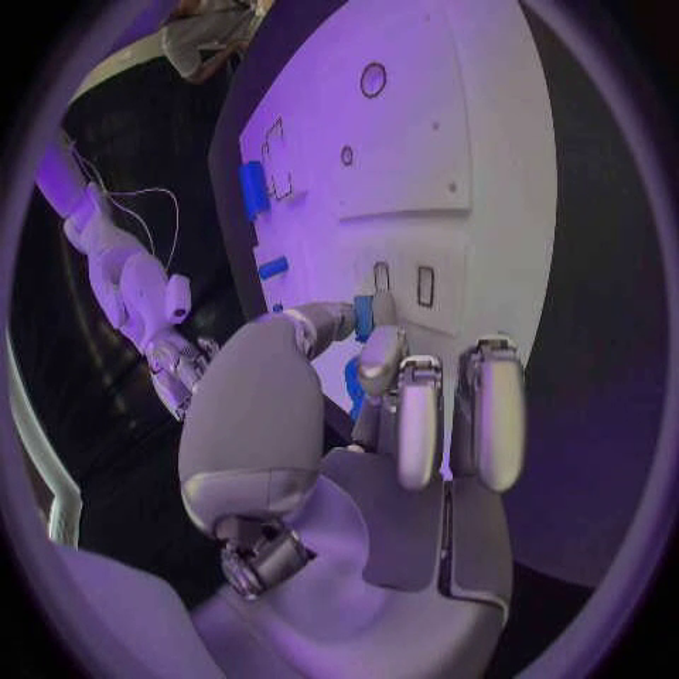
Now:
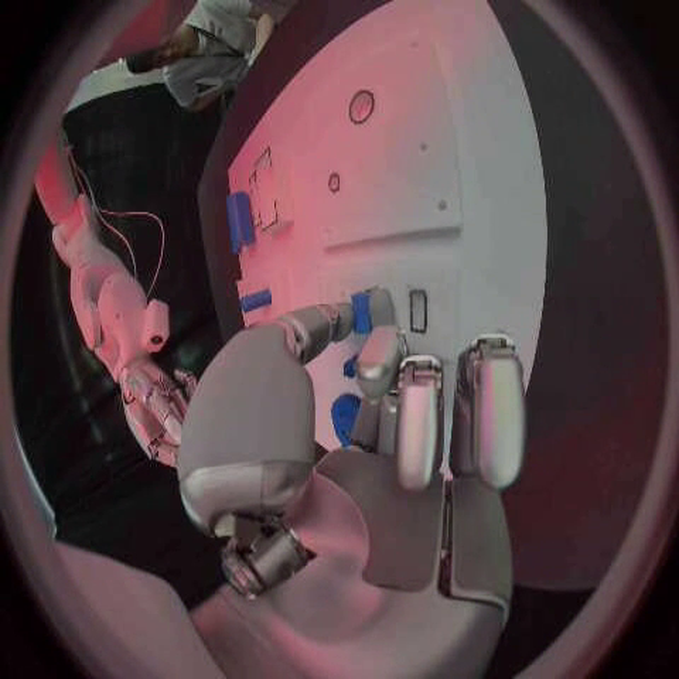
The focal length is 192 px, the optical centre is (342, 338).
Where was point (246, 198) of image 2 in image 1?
[259, 168]
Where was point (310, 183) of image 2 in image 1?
[323, 155]
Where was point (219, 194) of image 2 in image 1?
[231, 164]
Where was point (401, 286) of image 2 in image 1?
[410, 261]
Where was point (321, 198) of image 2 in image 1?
[335, 170]
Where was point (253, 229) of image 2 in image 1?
[268, 198]
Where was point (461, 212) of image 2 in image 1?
[471, 195]
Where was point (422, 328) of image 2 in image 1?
[428, 303]
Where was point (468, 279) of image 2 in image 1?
[476, 261]
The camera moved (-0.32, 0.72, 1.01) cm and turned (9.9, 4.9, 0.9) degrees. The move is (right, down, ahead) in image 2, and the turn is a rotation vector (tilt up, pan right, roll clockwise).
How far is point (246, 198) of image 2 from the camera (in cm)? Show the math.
In image 1: (259, 168)
Lens distortion: too large to triangulate
Estimated depth ≈ 22.5 cm
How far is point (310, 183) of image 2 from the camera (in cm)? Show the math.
In image 1: (323, 155)
Lens distortion: too large to triangulate
Estimated depth ≈ 15.2 cm
